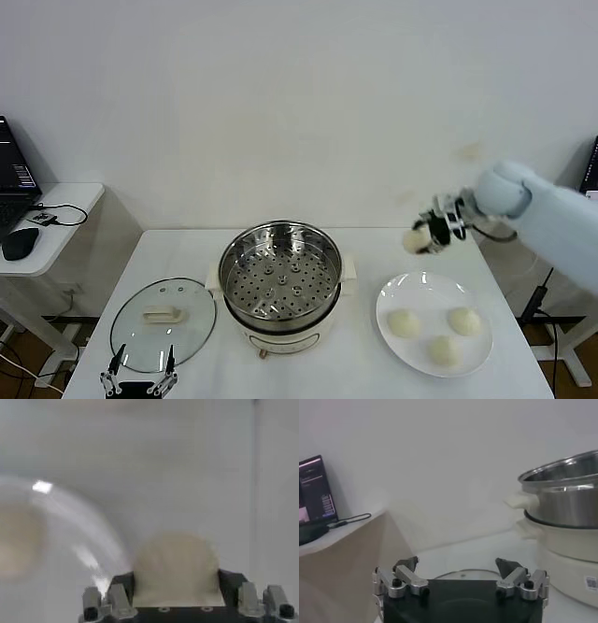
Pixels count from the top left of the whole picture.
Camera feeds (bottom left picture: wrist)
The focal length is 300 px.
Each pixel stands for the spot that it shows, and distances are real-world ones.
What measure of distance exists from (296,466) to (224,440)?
137mm

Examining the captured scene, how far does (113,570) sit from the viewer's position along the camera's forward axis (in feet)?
1.405

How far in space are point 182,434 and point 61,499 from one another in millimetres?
229

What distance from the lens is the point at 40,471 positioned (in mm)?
421

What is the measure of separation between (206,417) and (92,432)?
0.663ft

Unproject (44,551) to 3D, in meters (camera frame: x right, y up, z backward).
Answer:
(-0.138, -0.053, -0.404)

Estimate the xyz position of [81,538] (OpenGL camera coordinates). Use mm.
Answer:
(-93, -38, -421)

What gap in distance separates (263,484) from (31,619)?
37.7 cm

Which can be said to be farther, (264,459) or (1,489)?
(264,459)

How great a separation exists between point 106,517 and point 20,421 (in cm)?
17.7

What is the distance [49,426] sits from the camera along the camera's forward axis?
1.418 ft

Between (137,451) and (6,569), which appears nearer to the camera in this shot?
(6,569)

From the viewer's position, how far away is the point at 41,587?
0.400 meters

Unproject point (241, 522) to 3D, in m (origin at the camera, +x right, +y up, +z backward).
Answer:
(0.158, -0.019, -0.505)

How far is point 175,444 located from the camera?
0.506 metres

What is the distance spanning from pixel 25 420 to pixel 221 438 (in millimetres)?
315

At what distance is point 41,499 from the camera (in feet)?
1.350

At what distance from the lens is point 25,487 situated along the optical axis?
0.410 metres

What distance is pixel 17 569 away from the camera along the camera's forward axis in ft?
1.285

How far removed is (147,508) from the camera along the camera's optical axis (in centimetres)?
47.8

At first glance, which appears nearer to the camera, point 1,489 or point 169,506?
point 1,489
